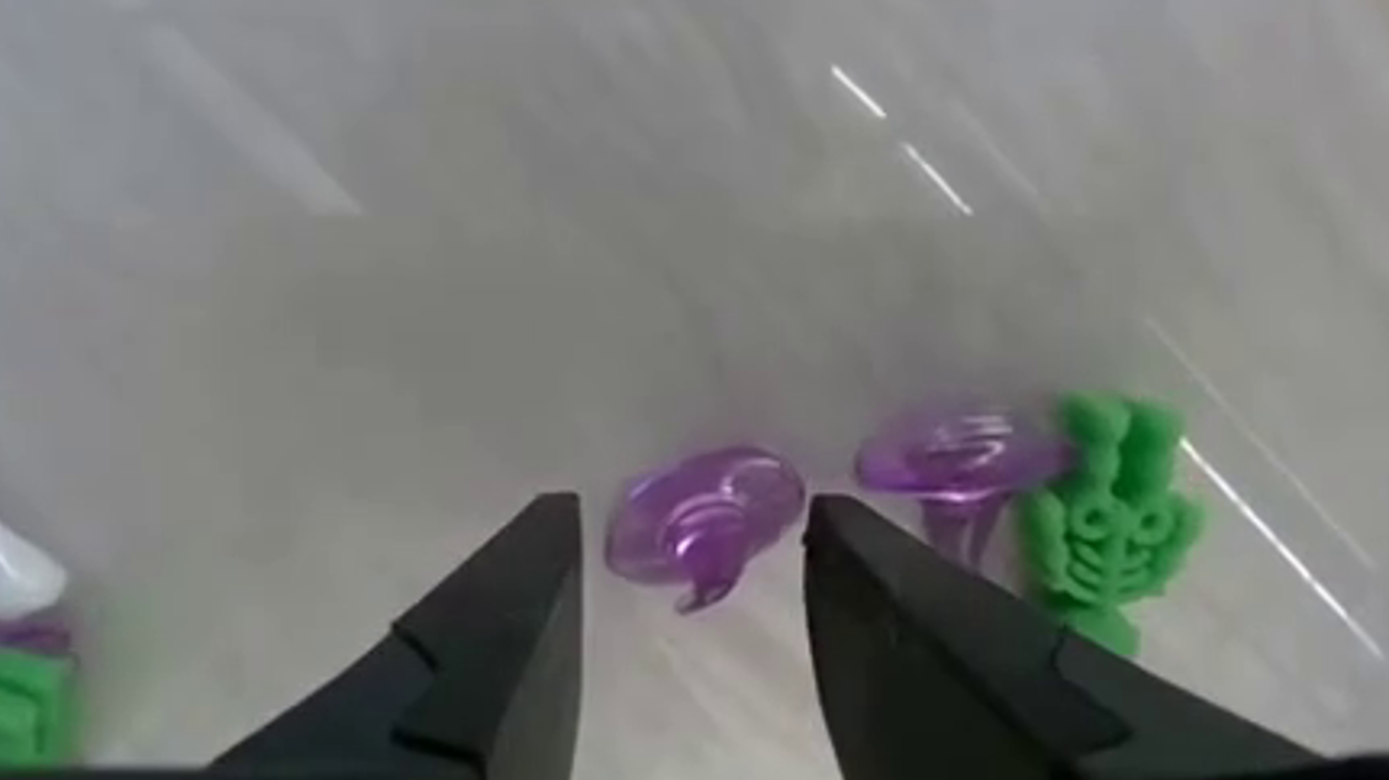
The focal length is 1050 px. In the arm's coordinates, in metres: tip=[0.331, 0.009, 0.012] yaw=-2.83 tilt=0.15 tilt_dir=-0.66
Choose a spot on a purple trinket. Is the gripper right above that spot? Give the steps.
Purple trinket: at (704, 520)
Going straight down, the gripper lands at: (721, 507)
Offset right in the image ≈ -0.003 m
Offset up in the image ≈ -0.001 m
Image right, in the arm's axes = (cos(yaw), sin(yaw)) = (cos(-2.83), sin(-2.83)) = (-0.952, -0.307)
Image up, in the arm's axes = (-sin(yaw), cos(yaw)) = (0.307, -0.952)
Move = offset right × image right + offset up × image up = -0.003 × (-0.952, -0.307) + (-0.001) × (0.307, -0.952) = (0.003, 0.002) m
Goal = tip + move = (0.331, 0.009) + (0.003, 0.002) = (0.334, 0.011) m
Length of the move = √(0.003² + 0.002²) = 0.004 m
Lined up (within 0.02 m)? 0.004 < 0.02, so yes
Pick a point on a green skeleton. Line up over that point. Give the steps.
Green skeleton: at (1110, 526)
Going straight down, the gripper lands at: (721, 507)
Offset right in the image ≈ 0.041 m
Offset up in the image ≈ 0.001 m
Image right, in the arm's axes = (cos(yaw), sin(yaw)) = (cos(-2.83), sin(-2.83)) = (-0.952, -0.307)
Image up, in the arm's axes = (-sin(yaw), cos(yaw)) = (0.307, -0.952)
Move = offset right × image right + offset up × image up = 0.041 × (-0.952, -0.307) + 0.001 × (0.307, -0.952) = (-0.039, -0.014) m
Goal = tip + move = (0.331, 0.009) + (-0.039, -0.014) = (0.292, -0.005) m
Length of the move = √((-0.039)² + (-0.014)²) = 0.041 m
Lined up before moving (within 0.02 m)? 0.041 ≥ 0.02, so no
